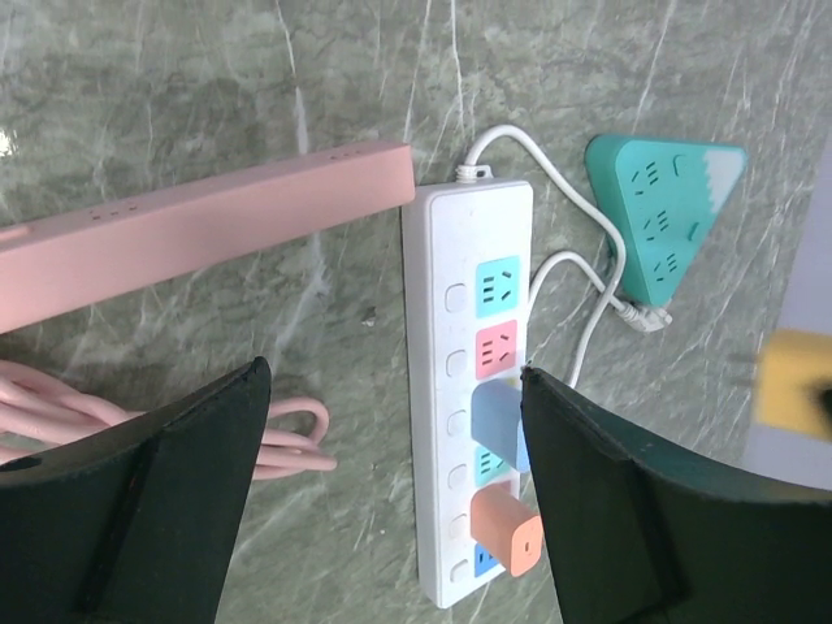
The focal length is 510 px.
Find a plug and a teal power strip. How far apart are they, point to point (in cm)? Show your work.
Plug: pixel (495, 402), depth: about 31.0 cm
Teal power strip: pixel (663, 191), depth: about 36.8 cm
Difference across the image: about 19.4 cm
Depth difference = 36.8 - 31.0 = 5.8 cm
Total distance = sqrt(difference across the image^2 + depth difference^2) = sqrt(19.4^2 + 5.8^2) = 20.2 cm
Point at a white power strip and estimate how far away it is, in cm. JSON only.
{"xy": [466, 233], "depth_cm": 28.4}
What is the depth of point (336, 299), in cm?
28.5
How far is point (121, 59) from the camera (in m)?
0.201
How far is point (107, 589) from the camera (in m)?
0.074
